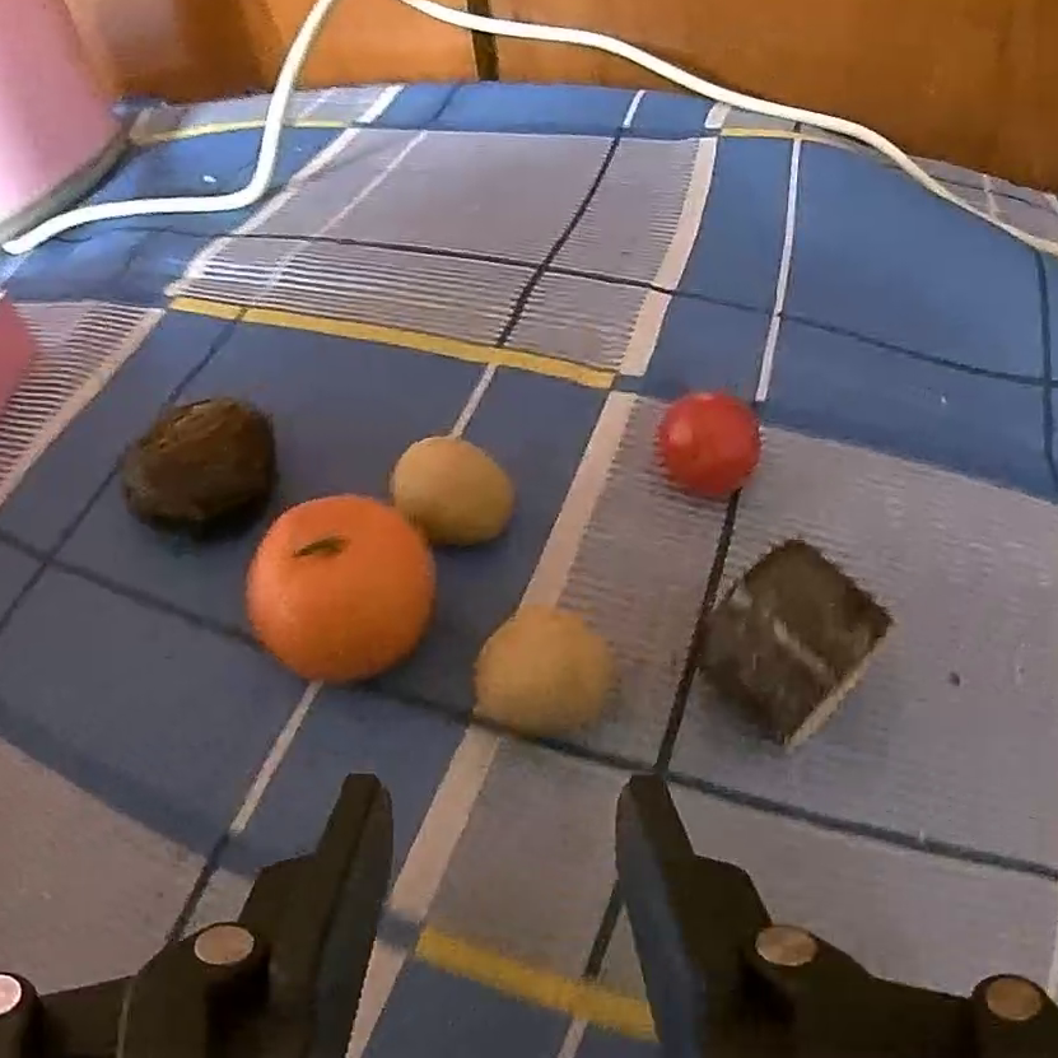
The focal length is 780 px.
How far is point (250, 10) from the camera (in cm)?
35.6
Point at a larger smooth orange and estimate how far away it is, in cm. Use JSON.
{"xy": [340, 586], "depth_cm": 14.4}
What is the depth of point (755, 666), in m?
0.134
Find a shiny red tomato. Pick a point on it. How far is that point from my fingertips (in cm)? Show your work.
Where the fingertips would meet: pixel (509, 801), depth ≈ 12.9 cm
Shiny red tomato: pixel (708, 441), depth ≈ 17.5 cm
Forward = object depth − fingertip depth = 17.5 − 12.9 = 4.6 cm
Right of the fingertips ≈ 4.6 cm
Down from the fingertips ≈ -7.0 cm
Total distance = √(forward² + right² + down²) = √(4.6² + 4.6² + (-7.0)²) = 9.6 cm
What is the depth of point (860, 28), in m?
0.266
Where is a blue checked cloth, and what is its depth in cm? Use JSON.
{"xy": [964, 310], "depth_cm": 20.9}
